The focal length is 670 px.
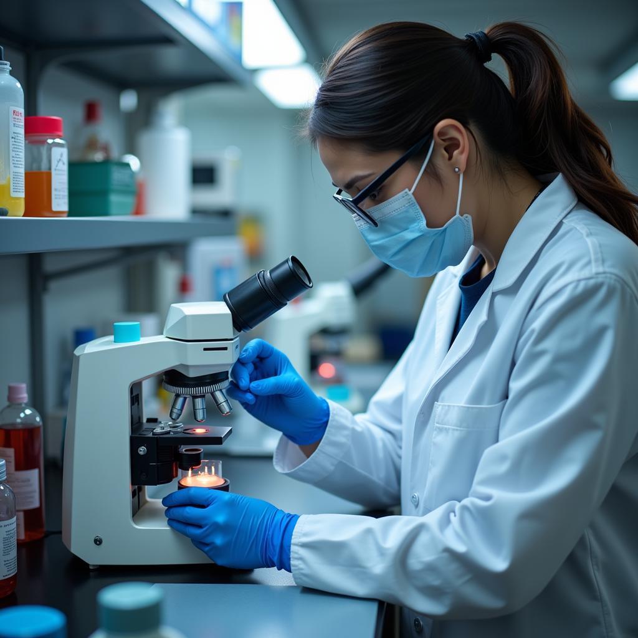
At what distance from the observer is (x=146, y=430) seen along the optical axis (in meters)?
1.11

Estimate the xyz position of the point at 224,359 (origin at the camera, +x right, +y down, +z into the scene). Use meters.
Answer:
(-0.15, 0.06, 1.04)

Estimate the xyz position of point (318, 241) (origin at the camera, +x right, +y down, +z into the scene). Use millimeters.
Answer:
(-3, -661, 5703)

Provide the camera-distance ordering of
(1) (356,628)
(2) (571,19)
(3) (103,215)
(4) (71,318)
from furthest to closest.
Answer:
(2) (571,19)
(4) (71,318)
(3) (103,215)
(1) (356,628)

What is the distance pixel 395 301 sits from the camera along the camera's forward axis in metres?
5.63

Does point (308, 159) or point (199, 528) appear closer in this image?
point (199, 528)

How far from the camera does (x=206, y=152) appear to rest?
107 inches

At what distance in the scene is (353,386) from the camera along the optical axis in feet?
9.68

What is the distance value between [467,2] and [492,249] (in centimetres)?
216

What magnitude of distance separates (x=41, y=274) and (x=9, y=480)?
1.84 feet

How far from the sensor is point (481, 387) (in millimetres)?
1022

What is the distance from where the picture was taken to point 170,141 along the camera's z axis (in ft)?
6.45

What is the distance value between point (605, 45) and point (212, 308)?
3.40 metres

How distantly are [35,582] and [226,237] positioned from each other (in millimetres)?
1438

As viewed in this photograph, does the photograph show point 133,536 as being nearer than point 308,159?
Yes

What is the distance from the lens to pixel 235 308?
108 cm

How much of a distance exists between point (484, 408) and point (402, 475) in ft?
1.00

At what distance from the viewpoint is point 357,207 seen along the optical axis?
1.11 meters

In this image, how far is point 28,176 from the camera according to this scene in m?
1.14

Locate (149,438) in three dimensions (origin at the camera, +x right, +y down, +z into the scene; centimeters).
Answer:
(-27, 19, 106)

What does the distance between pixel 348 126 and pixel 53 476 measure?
1031 mm

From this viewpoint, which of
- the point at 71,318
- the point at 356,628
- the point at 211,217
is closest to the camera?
the point at 356,628
